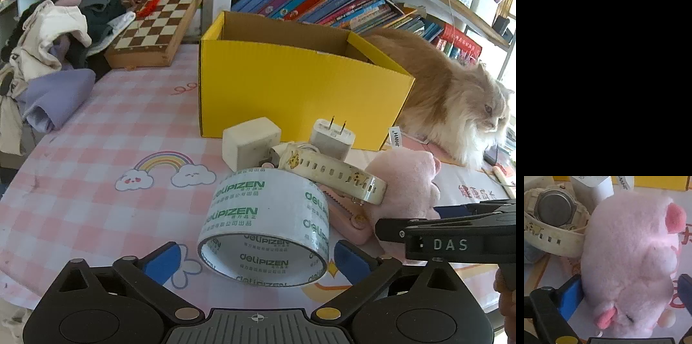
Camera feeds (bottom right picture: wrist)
the pink plush pig at (x=634, y=259) distance from viewpoint: 13.1 centimetres
sensor-to-white plug charger at (x=591, y=180) distance: 19.2 centimetres
the pink plush pig at (x=634, y=259) ↔ the white plug charger at (x=591, y=180) distance: 10.0 centimetres
pixel (x=596, y=231) distance from viewpoint: 14.1 centimetres
distance pixel (x=585, y=293) to pixel (x=691, y=323): 9.0 centimetres
depth reading for pixel (x=585, y=293): 14.8 centimetres
depth of pixel (x=674, y=240): 13.6 centimetres
sensor-to-pixel (x=691, y=323) distance: 16.6 centimetres
